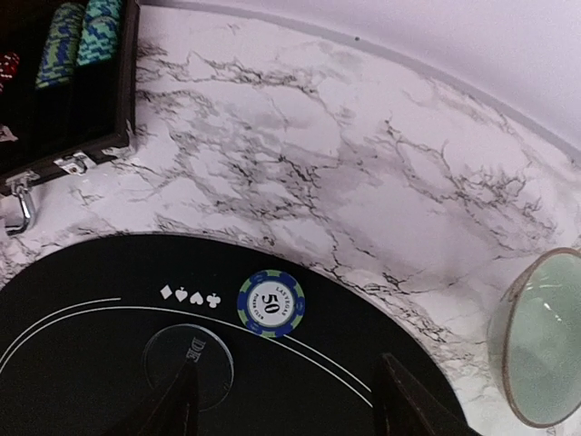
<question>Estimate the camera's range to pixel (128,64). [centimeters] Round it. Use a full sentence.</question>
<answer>The depth of pixel (128,64) is 22 cm.</answer>
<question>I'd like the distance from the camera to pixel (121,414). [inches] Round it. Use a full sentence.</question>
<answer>The camera is separated from pixel (121,414) by 7 in.</answer>
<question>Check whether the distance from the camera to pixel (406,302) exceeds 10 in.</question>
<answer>No.</answer>
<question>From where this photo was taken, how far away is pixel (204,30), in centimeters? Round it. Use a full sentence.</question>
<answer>Relative to the camera, pixel (204,30) sits at a depth of 26 cm.</answer>
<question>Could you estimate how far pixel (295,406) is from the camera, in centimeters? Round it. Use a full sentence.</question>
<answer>The z-distance from the camera to pixel (295,406) is 18 cm.</answer>
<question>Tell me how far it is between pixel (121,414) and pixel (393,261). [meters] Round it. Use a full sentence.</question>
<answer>Measured in 3D, the distance from pixel (121,414) to pixel (393,261) is 0.22 m.</answer>
